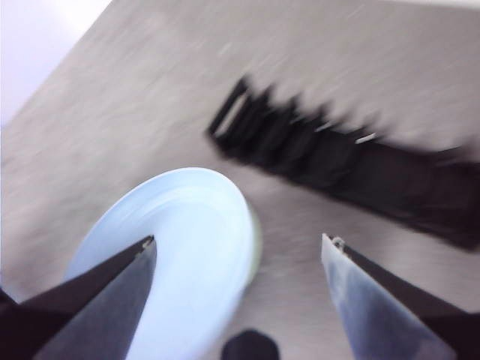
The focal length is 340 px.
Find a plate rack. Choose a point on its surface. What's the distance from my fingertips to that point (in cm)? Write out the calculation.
Where the fingertips would meet: at (245, 244), depth ≈ 13.4 cm
Plate rack: at (338, 166), depth ≈ 48.5 cm
Forward = object depth - fingertip depth = 48.5 - 13.4 = 35.1 cm
Right of the fingertips ≈ 13.3 cm
Down from the fingertips ≈ -4.4 cm
Total distance = √(forward² + right² + down²) = √(35.1² + 13.3² + (-4.4)²) = 37.8 cm
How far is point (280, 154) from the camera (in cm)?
52.9
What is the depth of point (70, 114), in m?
0.735
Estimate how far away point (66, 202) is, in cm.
63.0
